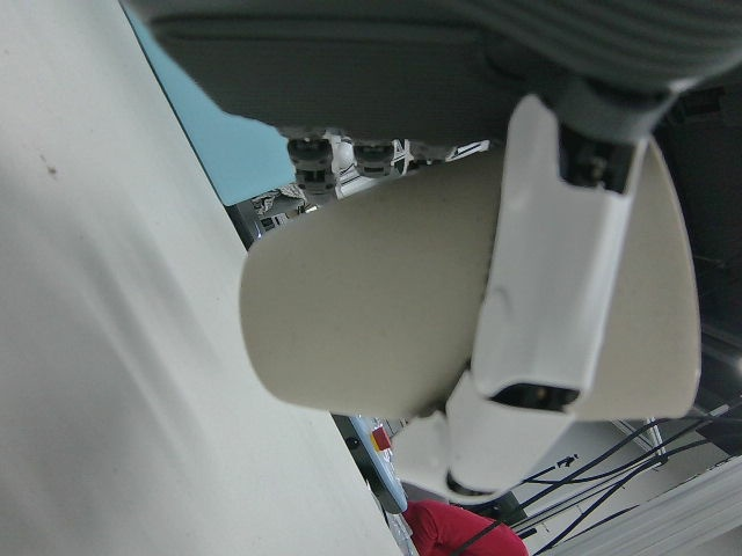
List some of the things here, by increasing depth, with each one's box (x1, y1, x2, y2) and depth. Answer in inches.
1. blue panel: [129, 14, 293, 205]; 20.2 in
2. red emergency stop button: [371, 426, 392, 452]; 27.1 in

